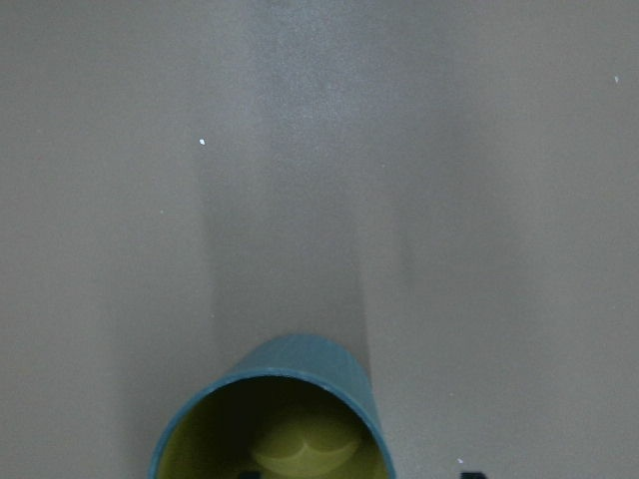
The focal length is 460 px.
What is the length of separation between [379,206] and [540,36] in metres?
0.13

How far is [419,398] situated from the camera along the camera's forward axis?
24.3 centimetres

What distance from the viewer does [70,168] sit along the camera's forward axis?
259 millimetres

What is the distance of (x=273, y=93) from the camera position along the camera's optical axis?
25.6 cm

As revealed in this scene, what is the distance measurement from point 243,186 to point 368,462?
0.511 feet

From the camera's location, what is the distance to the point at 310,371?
17.8 cm

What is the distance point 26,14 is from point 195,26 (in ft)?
0.33

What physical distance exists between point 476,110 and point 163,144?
17.3 cm

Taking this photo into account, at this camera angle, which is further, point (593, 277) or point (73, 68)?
point (73, 68)

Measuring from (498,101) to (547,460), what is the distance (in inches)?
7.51

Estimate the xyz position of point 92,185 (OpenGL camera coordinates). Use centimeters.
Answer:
(-12.8, 3.0, -25.8)

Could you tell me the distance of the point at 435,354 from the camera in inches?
9.61

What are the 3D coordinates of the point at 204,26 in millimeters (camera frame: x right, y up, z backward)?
(-66, 119, -260)

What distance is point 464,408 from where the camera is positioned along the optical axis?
0.24 meters

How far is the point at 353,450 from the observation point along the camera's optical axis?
0.791ft

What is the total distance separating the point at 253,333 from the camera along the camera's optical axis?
0.818ft

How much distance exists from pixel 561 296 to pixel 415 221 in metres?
0.09

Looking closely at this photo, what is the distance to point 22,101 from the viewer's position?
26.3cm

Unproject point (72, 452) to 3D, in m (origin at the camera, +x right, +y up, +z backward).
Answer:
(-0.135, -0.117, -0.250)

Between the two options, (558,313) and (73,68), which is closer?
(558,313)
